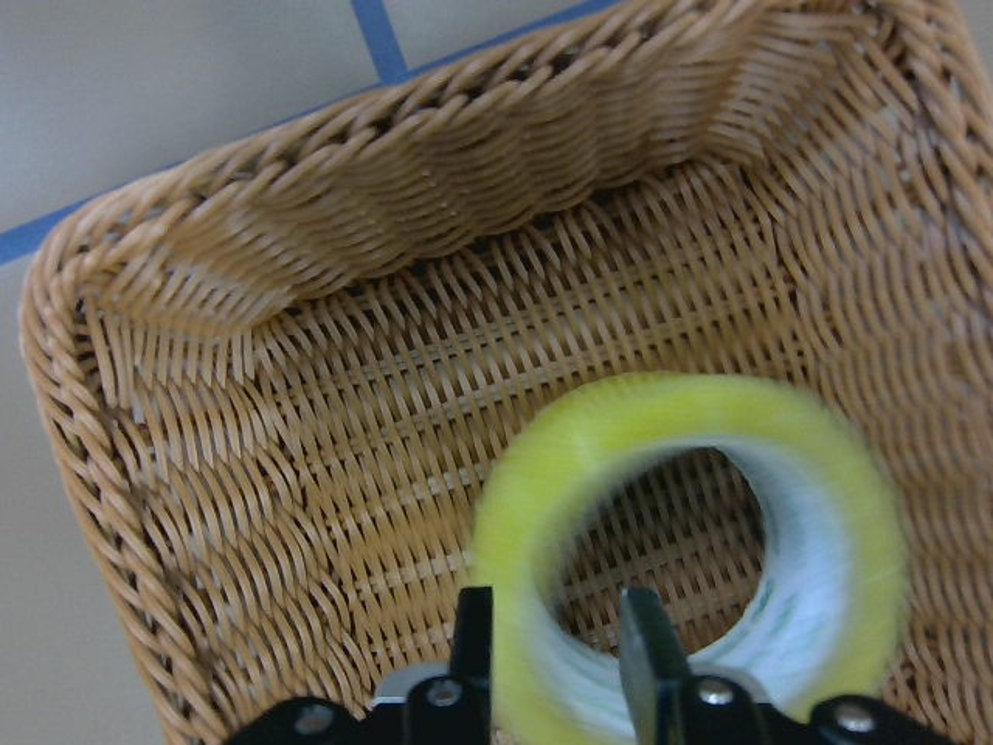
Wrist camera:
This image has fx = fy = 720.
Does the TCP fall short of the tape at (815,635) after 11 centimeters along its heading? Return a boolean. False
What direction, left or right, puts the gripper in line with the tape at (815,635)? Right for the tape at (815,635).
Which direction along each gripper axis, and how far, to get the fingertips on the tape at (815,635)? Go 7.8 centimeters right, 2.3 centimeters down and 4.6 centimeters forward.
